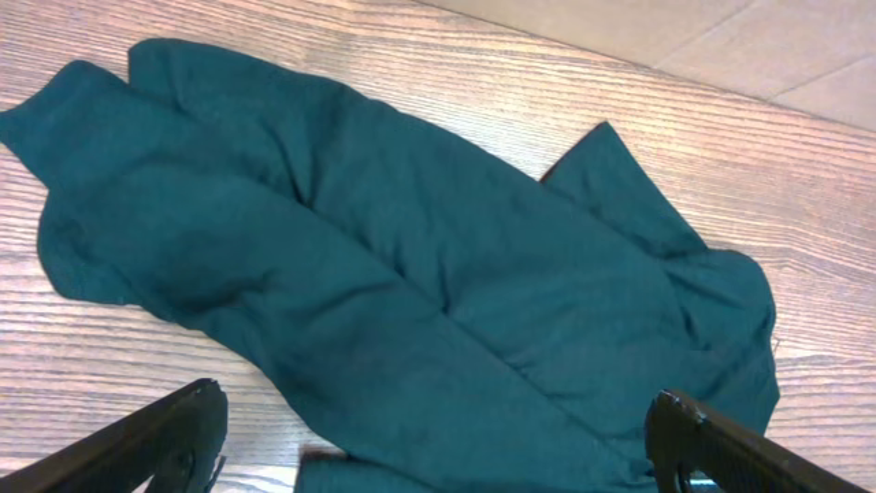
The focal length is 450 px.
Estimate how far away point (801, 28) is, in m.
0.346
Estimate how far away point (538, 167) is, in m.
0.388
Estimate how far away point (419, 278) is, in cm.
34.8
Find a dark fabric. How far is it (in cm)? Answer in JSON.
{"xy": [470, 307], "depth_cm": 35.3}
